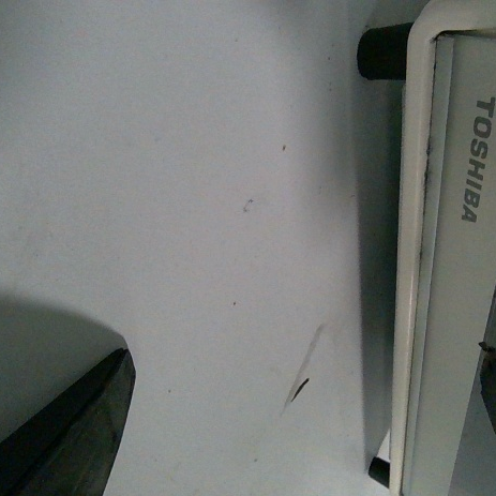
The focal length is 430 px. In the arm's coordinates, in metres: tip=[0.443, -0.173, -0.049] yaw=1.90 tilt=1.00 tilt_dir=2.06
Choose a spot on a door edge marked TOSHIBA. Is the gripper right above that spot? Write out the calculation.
Door edge marked TOSHIBA: pixel (421, 269)
Going straight down, the gripper lands at: (195, 315)
Error right in the image: about 0.088 m
Error up in the image: about -0.006 m (measured in the arm's xy plane; from this camera angle, the point appears above the landing spot)
Image right, in the arm's axes = (cos(yaw), sin(yaw)) = (cos(1.90), sin(1.90)) = (-0.323, 0.946)
Image up, in the arm's axes = (-sin(yaw), cos(yaw)) = (-0.946, -0.323)
Move = error right * image right + error up * image up = 0.088 * (-0.323, 0.946) + (-0.006) * (-0.946, -0.323) = (-0.023, 0.085) m
Target = tip + move = (0.443, -0.173) + (-0.023, 0.085) = (0.420, -0.088) m
Distance to move = sqrt((-0.023)^2 + 0.085^2) = 0.088 m
Lined up (within 0.02 m)? 0.088 >= 0.02, so no
